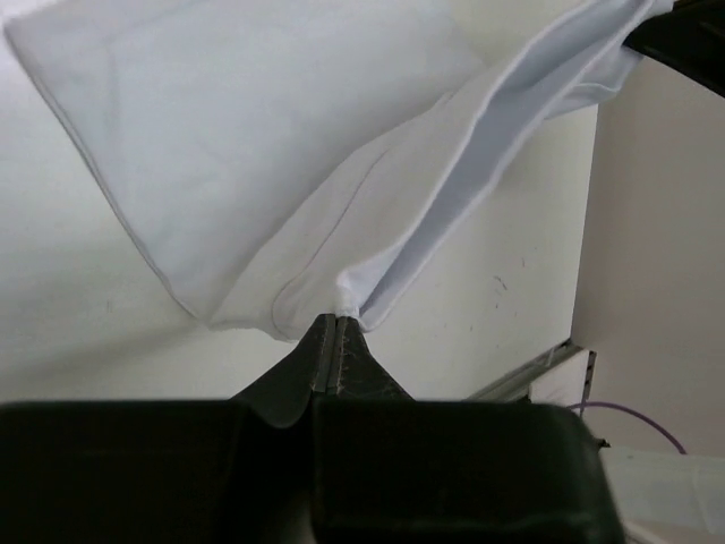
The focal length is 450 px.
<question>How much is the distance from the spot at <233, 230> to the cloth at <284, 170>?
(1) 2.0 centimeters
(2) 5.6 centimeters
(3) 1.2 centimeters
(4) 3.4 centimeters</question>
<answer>(2) 5.6 centimeters</answer>
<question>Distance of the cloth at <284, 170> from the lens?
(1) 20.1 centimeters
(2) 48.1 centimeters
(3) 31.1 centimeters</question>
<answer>(3) 31.1 centimeters</answer>
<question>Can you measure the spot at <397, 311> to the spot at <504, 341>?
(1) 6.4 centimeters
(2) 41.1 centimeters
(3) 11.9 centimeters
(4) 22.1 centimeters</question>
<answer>(4) 22.1 centimeters</answer>
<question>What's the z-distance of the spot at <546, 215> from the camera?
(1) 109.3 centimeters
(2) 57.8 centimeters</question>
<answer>(2) 57.8 centimeters</answer>
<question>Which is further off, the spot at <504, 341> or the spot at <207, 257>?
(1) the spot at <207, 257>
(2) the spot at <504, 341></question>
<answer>(2) the spot at <504, 341></answer>
